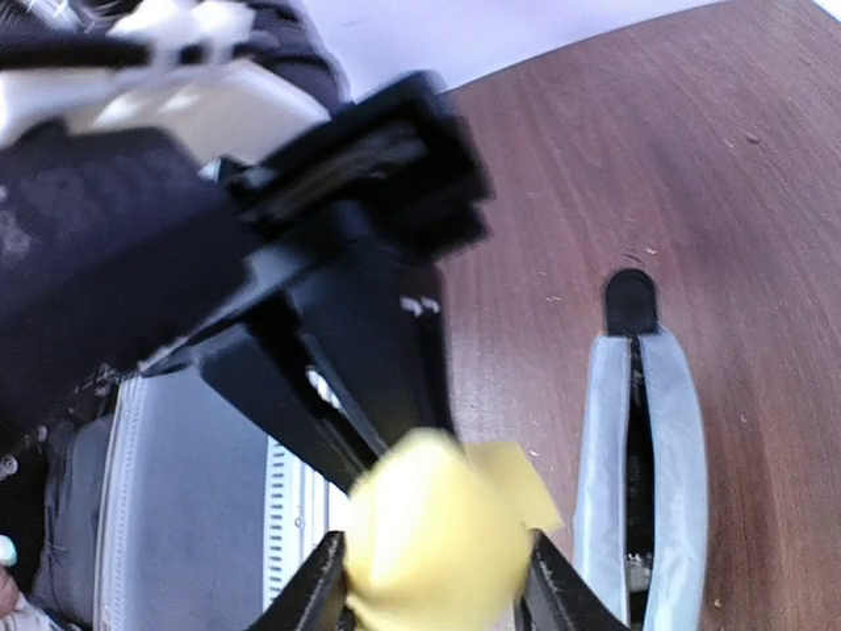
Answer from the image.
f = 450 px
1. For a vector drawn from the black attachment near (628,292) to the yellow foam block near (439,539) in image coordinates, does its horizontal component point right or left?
left
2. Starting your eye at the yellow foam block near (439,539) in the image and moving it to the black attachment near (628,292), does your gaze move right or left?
right
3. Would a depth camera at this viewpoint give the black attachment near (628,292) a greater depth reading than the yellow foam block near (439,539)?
yes
